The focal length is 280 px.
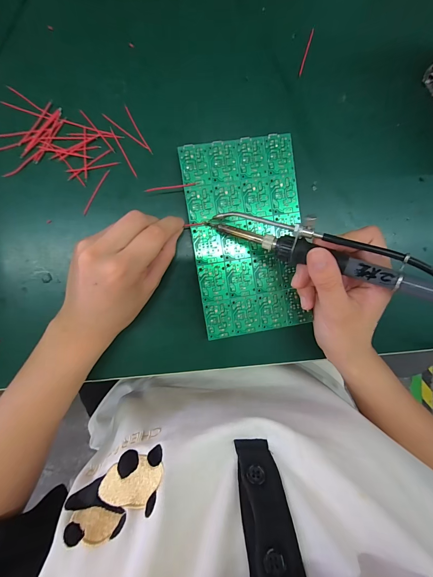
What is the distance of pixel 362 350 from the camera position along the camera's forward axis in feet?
0.767

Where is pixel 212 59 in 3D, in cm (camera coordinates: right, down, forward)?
(-0.3, -20.5, 24.9)

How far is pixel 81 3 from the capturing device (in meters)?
0.236

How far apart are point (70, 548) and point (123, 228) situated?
0.194 meters

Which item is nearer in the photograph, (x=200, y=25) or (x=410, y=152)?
(x=200, y=25)

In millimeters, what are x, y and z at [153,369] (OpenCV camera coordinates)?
(-61, 78, 269)

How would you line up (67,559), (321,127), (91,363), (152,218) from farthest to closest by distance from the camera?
(321,127) > (91,363) > (152,218) > (67,559)

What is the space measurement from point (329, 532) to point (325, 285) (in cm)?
14.2

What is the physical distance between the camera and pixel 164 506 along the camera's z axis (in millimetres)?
149

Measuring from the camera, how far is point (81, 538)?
0.512 feet

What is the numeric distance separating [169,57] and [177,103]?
40 mm

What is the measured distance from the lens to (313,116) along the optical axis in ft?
0.868

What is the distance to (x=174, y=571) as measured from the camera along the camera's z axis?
13.5 cm

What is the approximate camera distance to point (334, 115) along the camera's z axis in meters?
0.266

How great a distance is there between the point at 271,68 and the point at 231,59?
0.123 ft

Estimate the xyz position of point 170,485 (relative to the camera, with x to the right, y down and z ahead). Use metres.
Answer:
(-0.026, 0.111, 0.157)

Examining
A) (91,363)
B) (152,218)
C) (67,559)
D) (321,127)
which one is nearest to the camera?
(67,559)

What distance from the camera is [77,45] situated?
0.241 m

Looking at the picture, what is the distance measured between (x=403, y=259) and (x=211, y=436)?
174 mm

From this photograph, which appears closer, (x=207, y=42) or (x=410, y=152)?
(x=207, y=42)

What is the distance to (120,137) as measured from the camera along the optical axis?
249mm

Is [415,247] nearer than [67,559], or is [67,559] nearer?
[67,559]
